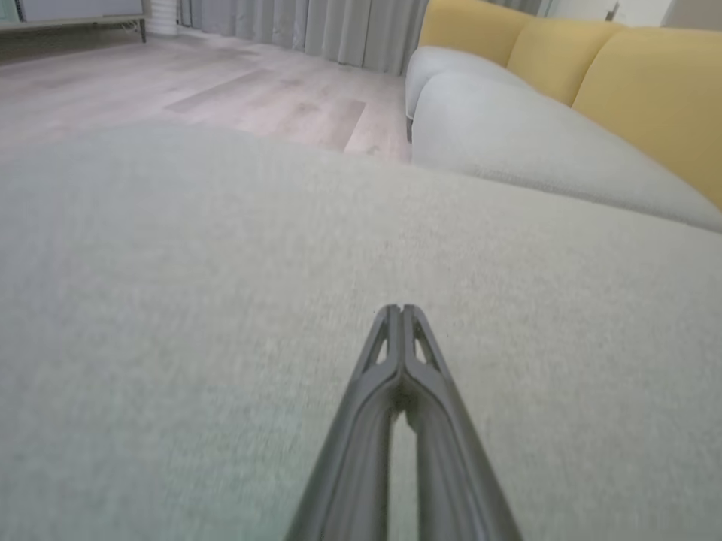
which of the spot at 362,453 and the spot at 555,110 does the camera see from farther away The spot at 555,110 is further away.
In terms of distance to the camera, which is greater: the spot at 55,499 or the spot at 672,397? The spot at 672,397 is more distant.
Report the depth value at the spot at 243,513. Somewhere near 11.8 centimetres.
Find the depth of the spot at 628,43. 115.3 centimetres, roughly.
